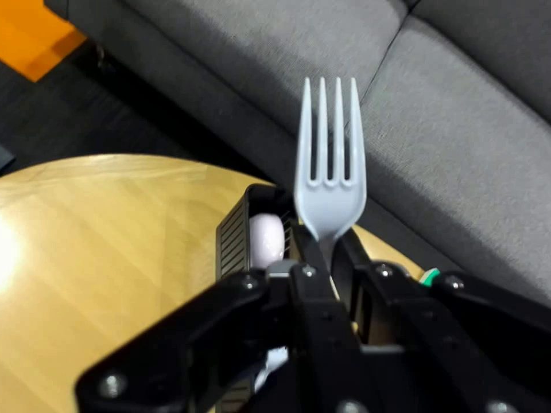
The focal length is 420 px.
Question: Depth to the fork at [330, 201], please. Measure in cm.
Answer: It's about 16.6 centimetres away.

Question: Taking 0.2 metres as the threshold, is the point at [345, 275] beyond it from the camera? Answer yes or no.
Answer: No

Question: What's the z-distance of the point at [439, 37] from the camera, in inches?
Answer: 50.1 inches from the camera.

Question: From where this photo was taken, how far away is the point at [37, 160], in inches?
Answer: It's 41.4 inches away.

